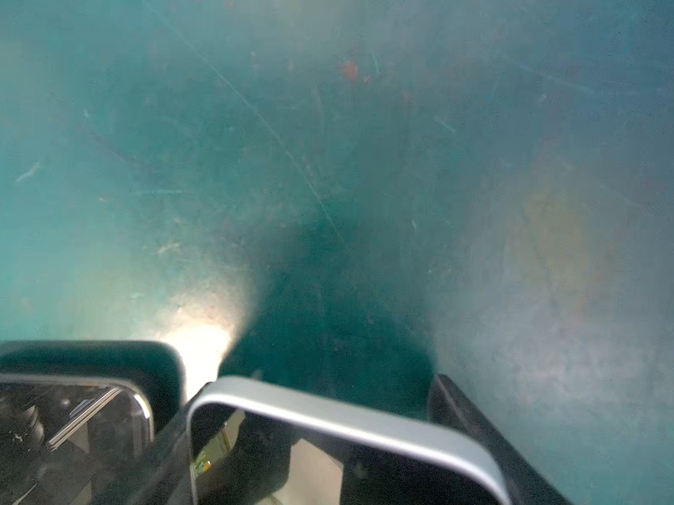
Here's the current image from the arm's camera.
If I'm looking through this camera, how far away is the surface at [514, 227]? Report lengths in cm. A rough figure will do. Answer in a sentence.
Along the camera's viewing axis, the surface at [514, 227] is 10 cm out.
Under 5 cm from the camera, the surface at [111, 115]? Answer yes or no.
no
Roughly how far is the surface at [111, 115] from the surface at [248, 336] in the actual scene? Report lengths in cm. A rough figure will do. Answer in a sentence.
The real-world distance between the surface at [111, 115] and the surface at [248, 336] is approximately 8 cm.
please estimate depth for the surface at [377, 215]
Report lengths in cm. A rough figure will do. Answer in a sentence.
Relative to the camera, the surface at [377, 215] sits at a depth of 9 cm.
